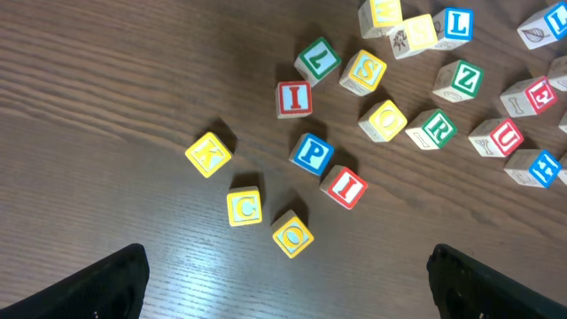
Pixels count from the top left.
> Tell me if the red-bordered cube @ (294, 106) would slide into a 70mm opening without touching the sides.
Yes.
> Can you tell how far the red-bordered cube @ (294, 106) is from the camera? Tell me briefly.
The red-bordered cube @ (294, 106) appears at a camera distance of 262mm.
